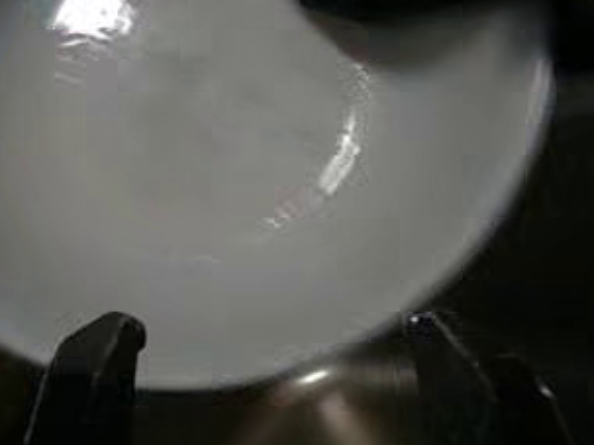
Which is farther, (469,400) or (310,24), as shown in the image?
(310,24)

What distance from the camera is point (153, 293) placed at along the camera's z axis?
193 mm

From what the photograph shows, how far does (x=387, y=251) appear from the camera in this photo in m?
0.199

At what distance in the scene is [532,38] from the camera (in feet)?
0.595

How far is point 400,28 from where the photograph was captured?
0.196m

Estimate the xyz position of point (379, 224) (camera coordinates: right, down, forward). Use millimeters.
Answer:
(20, 1, 203)

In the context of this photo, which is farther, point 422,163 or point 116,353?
point 422,163

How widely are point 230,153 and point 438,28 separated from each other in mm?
58

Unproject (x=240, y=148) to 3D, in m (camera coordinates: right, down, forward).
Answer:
(-0.015, -0.019, 0.204)

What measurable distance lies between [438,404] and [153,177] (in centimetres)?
12.0

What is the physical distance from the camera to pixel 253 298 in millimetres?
196

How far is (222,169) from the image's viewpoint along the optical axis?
0.203 m

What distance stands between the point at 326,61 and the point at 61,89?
0.066m

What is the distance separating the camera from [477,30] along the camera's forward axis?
7.39 inches

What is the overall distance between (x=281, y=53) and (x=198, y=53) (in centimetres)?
2.1

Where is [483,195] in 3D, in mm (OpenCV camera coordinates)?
(44, -6, 194)

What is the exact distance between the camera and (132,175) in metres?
0.198

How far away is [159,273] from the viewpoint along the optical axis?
19.6 cm

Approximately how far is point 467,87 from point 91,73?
0.298 feet

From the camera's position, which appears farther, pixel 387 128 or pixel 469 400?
pixel 387 128

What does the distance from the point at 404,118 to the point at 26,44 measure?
0.094m
